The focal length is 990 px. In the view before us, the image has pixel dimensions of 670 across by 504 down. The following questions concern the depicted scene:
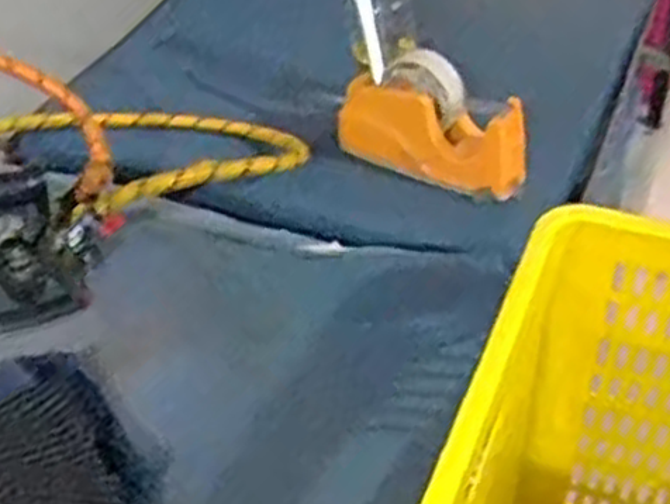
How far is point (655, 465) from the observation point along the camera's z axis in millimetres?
879

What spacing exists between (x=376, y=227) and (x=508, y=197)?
0.133 m

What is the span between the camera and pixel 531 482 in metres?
0.982

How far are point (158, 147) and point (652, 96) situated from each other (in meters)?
1.558

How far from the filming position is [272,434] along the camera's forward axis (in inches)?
28.70

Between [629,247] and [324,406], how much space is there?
261mm

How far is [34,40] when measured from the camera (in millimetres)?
1441

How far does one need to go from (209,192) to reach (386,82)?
0.218 metres

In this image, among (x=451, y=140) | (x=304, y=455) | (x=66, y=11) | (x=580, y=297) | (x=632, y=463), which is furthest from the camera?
(x=66, y=11)

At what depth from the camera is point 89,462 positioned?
26.69 inches

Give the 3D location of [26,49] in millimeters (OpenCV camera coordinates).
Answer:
(-443, -290, 1449)

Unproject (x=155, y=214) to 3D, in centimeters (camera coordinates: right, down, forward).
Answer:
(-16.4, -3.4, 91.9)

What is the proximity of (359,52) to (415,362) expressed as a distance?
16.81 inches

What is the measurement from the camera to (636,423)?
858mm

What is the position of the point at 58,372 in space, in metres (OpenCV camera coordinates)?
(-0.209, 0.091, 0.763)

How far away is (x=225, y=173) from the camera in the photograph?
89.0cm

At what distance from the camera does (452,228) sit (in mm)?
943

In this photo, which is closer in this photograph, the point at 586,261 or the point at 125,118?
the point at 586,261

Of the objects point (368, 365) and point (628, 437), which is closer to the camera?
point (368, 365)

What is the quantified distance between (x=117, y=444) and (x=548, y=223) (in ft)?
1.151

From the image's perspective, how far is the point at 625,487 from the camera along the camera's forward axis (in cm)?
92.9

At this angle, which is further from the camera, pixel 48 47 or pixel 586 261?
pixel 48 47

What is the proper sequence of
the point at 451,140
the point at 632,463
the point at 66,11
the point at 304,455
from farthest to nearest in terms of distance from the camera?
the point at 66,11 > the point at 451,140 > the point at 632,463 > the point at 304,455
